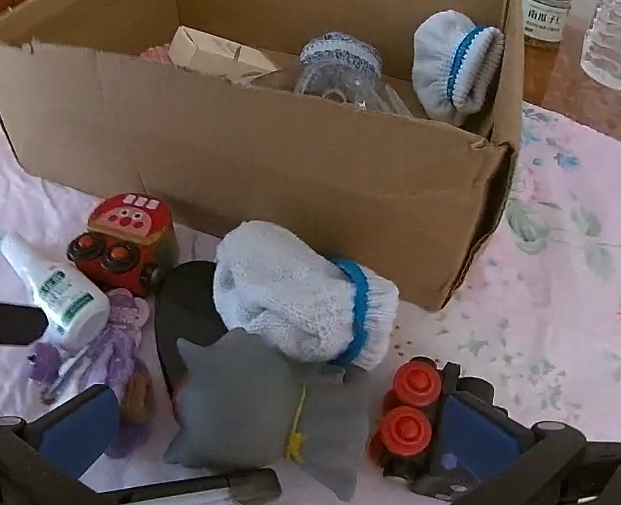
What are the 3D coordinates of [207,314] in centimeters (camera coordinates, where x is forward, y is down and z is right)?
(22.4, 2.8, -4.6)

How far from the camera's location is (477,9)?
1.041ft

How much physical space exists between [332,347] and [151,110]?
0.129m

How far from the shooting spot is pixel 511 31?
260 mm

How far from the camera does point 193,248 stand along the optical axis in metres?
0.266

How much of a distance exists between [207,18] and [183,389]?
34.9cm

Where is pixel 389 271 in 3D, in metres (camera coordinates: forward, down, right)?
(0.233, 0.009, 0.037)

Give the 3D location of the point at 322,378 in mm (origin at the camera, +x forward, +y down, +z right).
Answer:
(179, 45, 4)

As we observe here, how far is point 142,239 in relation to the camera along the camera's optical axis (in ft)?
0.766

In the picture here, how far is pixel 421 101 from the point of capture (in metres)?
0.345

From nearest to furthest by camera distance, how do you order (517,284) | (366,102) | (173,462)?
(173,462), (517,284), (366,102)

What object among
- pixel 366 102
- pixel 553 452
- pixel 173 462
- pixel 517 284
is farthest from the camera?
pixel 366 102

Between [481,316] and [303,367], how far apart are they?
0.358 ft

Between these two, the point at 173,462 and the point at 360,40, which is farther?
the point at 360,40

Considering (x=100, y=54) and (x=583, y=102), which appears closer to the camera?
(x=100, y=54)

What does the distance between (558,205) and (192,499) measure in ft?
0.900

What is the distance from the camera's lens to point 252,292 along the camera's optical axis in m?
0.187

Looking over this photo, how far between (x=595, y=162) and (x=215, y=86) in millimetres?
293

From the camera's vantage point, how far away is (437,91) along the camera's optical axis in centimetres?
32.5

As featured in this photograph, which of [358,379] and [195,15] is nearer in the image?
[358,379]

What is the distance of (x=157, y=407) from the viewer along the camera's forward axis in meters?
0.205

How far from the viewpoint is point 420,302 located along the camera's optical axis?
9.57 inches

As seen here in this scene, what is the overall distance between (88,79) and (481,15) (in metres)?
0.265
